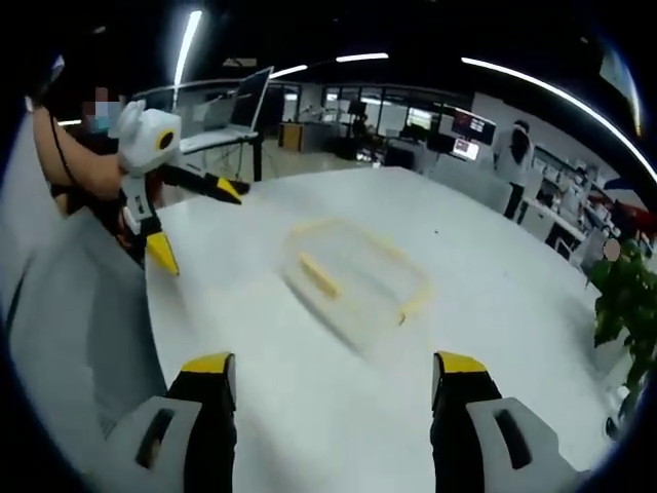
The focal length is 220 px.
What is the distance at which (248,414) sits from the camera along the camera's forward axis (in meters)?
0.15

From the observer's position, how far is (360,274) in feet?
1.12

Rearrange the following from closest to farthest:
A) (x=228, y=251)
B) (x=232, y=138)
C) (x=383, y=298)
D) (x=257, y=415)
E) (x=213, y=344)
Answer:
(x=257, y=415), (x=213, y=344), (x=383, y=298), (x=228, y=251), (x=232, y=138)

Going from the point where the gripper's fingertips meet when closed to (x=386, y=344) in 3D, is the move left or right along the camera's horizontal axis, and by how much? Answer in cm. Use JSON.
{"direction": "right", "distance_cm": 5.5}

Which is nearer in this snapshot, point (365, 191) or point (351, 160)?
point (365, 191)

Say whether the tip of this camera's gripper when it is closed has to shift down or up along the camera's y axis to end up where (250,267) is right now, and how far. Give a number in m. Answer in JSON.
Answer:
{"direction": "up", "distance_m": 0.031}

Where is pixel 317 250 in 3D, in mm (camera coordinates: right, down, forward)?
(-25, -3, 381)

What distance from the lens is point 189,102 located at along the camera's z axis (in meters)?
3.40

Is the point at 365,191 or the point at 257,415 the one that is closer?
the point at 257,415

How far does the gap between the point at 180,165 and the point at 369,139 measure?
474.2 cm

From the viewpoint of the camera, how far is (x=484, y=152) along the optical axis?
2489mm

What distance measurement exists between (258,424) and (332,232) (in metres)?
0.36

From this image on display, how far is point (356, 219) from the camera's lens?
0.50m

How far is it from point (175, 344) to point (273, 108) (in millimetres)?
5678

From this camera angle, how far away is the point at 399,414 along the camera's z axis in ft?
0.55

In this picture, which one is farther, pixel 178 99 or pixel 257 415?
pixel 178 99

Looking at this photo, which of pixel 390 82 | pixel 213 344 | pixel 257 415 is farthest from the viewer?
pixel 390 82

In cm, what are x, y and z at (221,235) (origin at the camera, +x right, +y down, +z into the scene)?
(-21.5, -3.2, 38.4)

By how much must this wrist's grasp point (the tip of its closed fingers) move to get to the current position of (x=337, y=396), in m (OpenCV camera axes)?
(-0.006, 0.090, 0.055)

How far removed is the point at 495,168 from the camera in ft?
6.30

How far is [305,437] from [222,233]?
373 mm

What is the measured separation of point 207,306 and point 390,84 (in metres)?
5.13

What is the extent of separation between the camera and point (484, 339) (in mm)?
246

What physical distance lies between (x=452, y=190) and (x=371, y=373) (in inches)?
39.08

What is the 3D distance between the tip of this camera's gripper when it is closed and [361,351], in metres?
0.12

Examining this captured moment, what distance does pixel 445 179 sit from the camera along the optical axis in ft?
3.34

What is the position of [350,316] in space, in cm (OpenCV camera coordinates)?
(2.4, 8.4, 27.1)
